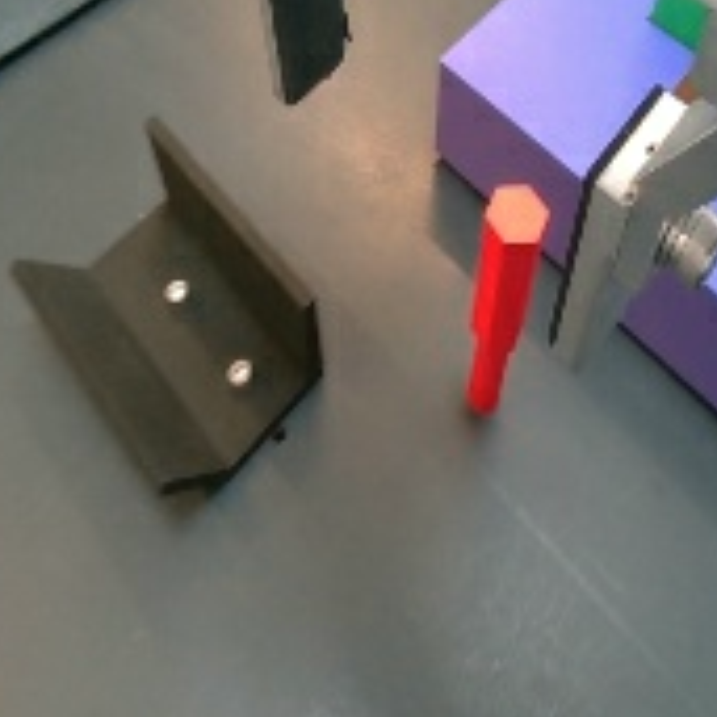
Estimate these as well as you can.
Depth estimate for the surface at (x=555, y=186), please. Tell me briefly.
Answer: The distance from the camera to the surface at (x=555, y=186) is 30.8 cm.
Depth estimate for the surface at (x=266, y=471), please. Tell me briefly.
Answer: The distance from the camera to the surface at (x=266, y=471) is 30.1 cm.
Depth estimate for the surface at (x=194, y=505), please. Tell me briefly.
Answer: The distance from the camera to the surface at (x=194, y=505) is 29.6 cm.
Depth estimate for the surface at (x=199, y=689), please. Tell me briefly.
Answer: The distance from the camera to the surface at (x=199, y=689) is 26.5 cm.
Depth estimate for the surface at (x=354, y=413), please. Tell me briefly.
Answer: The distance from the camera to the surface at (x=354, y=413) is 31.0 cm.
